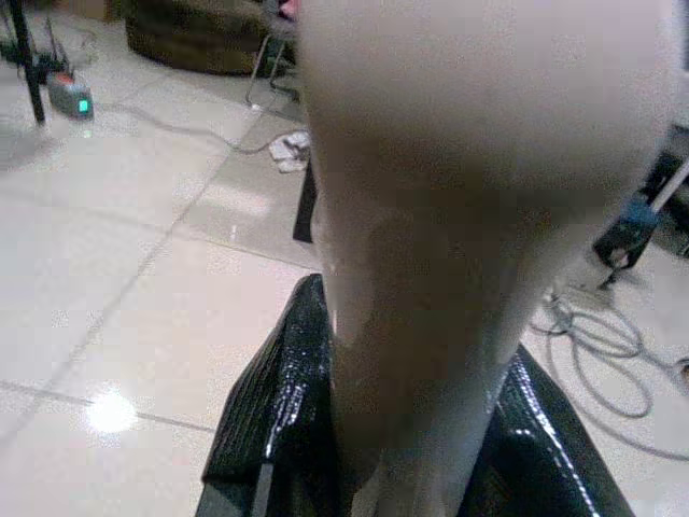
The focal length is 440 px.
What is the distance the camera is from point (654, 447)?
0.95 m

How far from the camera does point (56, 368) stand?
0.78 meters

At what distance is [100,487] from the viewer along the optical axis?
66.0cm

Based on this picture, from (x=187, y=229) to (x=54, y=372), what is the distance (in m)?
0.48

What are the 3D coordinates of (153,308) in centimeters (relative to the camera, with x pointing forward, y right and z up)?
(92.7, -41.6, -10.4)

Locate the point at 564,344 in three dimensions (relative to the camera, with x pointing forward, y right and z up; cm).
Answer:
(115.9, 58.2, -22.6)

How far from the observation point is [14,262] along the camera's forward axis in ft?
3.04

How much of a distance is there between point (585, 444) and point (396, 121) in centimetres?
5.2

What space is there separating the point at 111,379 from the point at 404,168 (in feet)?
2.91

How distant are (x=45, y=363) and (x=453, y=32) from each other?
0.95 m

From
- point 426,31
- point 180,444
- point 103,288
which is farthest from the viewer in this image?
point 103,288

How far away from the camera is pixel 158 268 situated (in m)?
1.02

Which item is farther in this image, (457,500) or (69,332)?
(69,332)

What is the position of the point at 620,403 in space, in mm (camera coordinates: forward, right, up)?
(1030, 653, -343)

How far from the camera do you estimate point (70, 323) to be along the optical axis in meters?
0.85

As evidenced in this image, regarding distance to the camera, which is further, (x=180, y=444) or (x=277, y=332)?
(x=180, y=444)

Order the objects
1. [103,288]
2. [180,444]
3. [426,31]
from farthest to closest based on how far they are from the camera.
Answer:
[103,288] → [180,444] → [426,31]

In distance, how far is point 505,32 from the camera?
5.3 centimetres

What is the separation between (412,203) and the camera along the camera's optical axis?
56 millimetres

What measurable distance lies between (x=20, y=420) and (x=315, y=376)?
0.87m

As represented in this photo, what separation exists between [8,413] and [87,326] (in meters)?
0.19

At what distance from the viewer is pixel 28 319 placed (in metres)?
0.84
